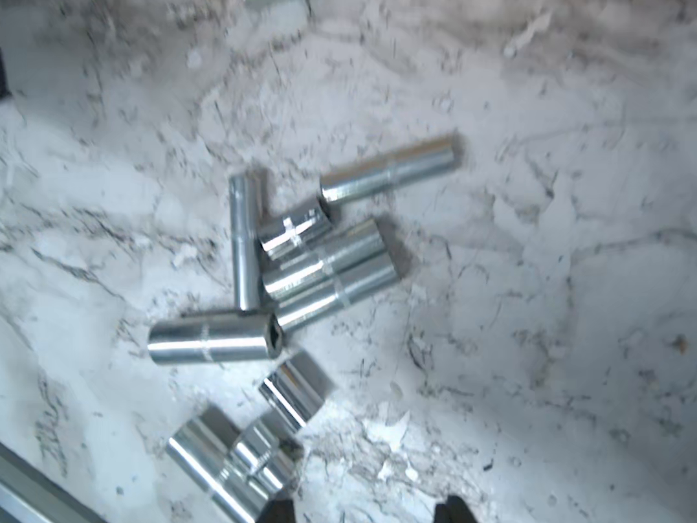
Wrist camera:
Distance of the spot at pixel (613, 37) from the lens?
Depth: 151 millimetres.
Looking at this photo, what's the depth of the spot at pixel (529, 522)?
155 millimetres.
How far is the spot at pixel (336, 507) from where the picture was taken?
The camera is 170 millimetres from the spot at pixel (336, 507).
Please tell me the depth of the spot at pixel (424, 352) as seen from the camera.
Its depth is about 164 millimetres.
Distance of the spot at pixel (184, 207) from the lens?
Close to 187 millimetres.
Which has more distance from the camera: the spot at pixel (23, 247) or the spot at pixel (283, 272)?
Probably the spot at pixel (23, 247).
